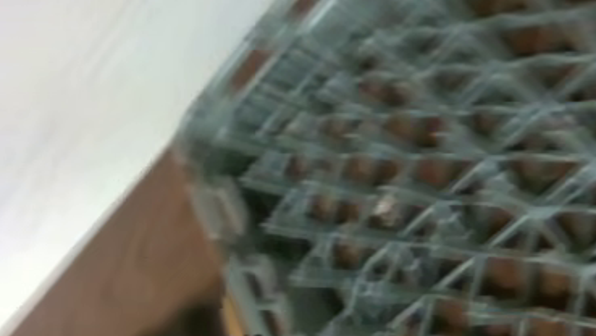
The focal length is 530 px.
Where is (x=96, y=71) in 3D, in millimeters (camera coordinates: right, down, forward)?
(-214, -102, 589)

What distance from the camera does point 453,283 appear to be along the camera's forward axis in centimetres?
40.5

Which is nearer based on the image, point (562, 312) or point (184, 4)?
point (562, 312)

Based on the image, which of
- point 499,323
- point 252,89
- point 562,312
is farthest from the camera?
point 252,89

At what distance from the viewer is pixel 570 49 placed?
369 mm

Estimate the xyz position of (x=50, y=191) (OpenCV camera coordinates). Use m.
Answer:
(-0.313, 0.031, 0.705)

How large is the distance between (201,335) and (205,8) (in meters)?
0.36

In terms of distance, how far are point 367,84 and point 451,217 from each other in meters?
0.15

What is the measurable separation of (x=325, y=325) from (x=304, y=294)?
0.111ft

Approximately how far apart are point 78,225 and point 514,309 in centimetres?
62.1

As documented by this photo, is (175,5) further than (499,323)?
Yes

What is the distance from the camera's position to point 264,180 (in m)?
0.56

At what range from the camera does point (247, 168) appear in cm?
56.1

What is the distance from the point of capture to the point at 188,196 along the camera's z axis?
0.67 meters

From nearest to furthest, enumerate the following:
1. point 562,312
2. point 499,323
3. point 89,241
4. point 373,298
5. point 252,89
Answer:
point 562,312
point 499,323
point 373,298
point 252,89
point 89,241

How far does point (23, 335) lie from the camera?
35.67 inches

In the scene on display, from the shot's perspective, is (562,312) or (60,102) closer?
(562,312)

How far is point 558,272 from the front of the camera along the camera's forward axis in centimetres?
35.4

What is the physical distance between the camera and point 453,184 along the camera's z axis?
16.37 inches

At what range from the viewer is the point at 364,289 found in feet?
1.49

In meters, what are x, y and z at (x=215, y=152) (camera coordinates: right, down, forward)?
(-0.082, -0.015, 0.551)

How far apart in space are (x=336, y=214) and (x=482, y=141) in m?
0.16

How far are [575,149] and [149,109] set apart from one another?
484 mm
